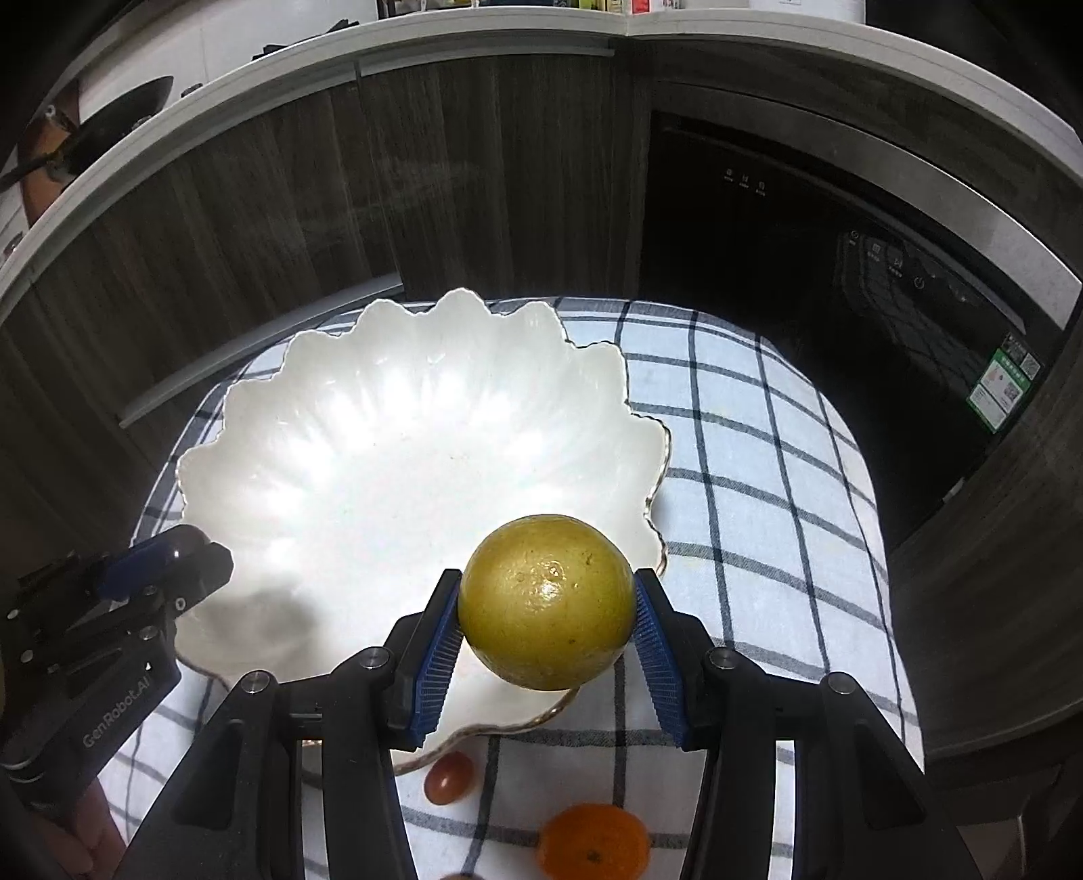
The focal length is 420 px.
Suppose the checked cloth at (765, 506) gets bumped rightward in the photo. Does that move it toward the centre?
No.
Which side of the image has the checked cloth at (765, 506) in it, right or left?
Right.
